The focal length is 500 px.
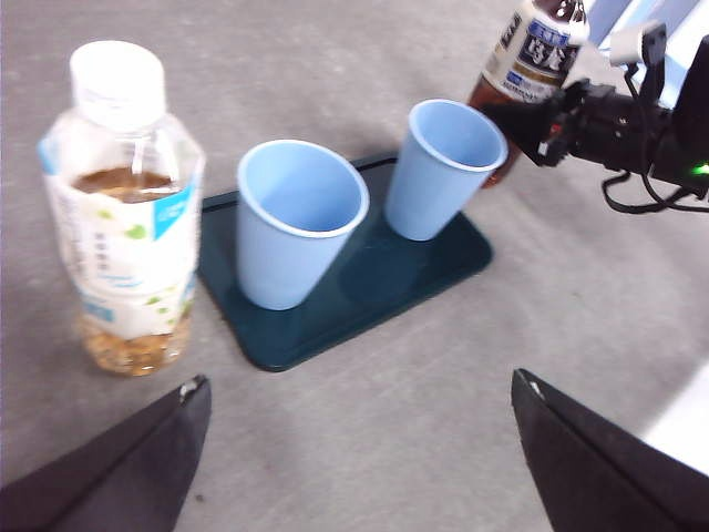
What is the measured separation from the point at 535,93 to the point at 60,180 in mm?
368

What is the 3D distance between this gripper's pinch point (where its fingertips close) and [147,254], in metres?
0.146

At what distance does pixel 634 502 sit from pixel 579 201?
22.60 inches

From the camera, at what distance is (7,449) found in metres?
0.280

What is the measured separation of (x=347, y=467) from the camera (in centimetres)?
33.3

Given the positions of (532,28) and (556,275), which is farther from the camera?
(556,275)

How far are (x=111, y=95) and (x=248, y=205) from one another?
120 millimetres

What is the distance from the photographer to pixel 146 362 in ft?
1.022

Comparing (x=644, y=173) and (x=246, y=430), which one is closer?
(x=246, y=430)

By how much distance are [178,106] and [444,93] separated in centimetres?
32.9

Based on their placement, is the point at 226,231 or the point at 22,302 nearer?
the point at 22,302

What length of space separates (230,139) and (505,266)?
290 mm

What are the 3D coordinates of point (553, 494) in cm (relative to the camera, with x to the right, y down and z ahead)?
(3.8, 4.6, 10.1)

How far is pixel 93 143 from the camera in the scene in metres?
0.197

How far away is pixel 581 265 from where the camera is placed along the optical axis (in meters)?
0.529

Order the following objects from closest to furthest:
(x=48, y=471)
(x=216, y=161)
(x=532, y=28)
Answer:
(x=48, y=471) → (x=532, y=28) → (x=216, y=161)

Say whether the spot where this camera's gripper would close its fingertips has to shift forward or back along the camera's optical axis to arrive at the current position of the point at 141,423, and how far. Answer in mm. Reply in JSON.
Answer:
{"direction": "back", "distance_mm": 27}

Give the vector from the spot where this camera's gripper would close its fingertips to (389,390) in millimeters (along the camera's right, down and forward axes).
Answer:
(19, 63, 251)

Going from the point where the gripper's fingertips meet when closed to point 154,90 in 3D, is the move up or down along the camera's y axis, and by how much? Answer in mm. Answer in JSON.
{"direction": "up", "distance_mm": 96}

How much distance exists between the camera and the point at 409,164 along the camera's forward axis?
1.331 ft

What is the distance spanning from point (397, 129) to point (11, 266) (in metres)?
0.388

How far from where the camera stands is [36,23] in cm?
47.6

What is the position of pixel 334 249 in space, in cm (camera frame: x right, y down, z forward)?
(-1.9, -1.1, 32.2)

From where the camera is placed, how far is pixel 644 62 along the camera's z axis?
1.228 ft

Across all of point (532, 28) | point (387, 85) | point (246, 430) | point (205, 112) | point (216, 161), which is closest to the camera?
point (246, 430)

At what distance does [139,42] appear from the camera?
50.9 centimetres

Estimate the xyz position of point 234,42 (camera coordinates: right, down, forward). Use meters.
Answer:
(-0.143, -0.249, 0.561)
